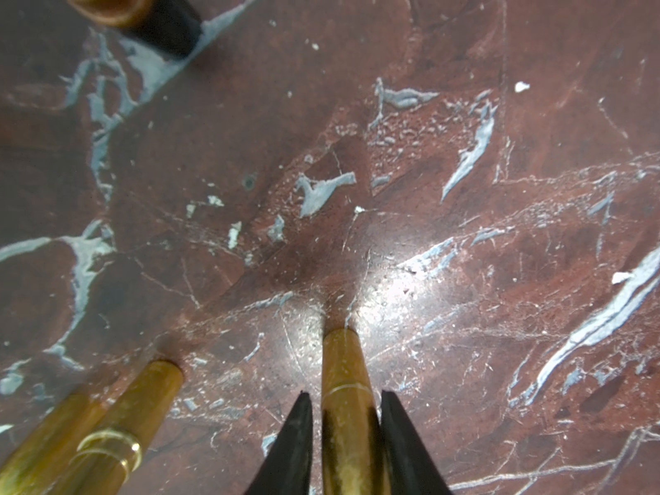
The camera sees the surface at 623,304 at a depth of 13.1 centimeters.
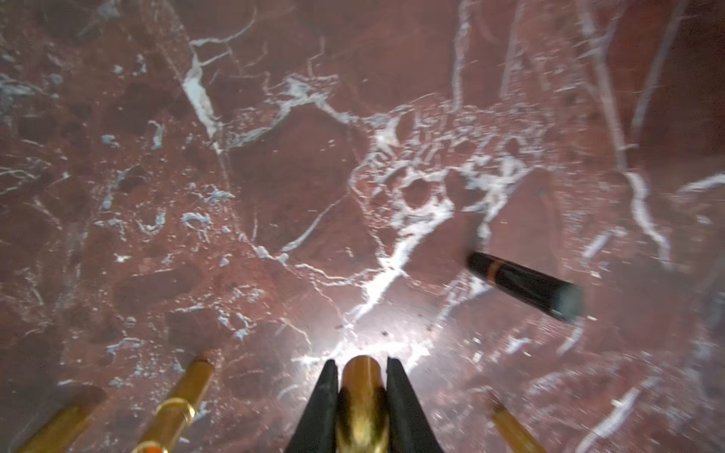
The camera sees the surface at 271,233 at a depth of 17.5 centimeters.
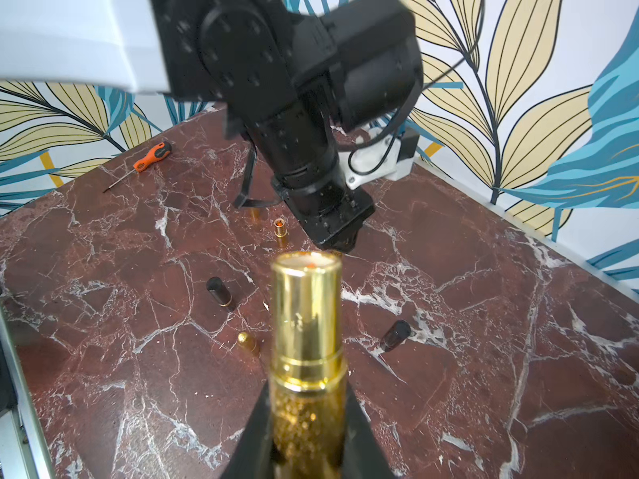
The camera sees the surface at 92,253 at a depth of 44.2 centimeters.
